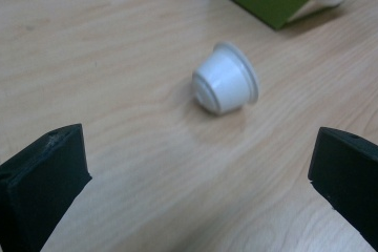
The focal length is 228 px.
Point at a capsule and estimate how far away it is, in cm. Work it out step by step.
Pixel: (226, 79)
Endpoints: (192, 89), (251, 67)
Apparent span = sqrt((251 - 192)**2 + (89 - 67)**2) = 63 px
Physical span ~ 4.3 cm
Depth = focal length * physical span / apparent span = 228 * 4.3 / 63 = 15.6 cm
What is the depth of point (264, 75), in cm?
21.4
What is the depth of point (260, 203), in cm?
14.6
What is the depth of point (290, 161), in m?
0.165
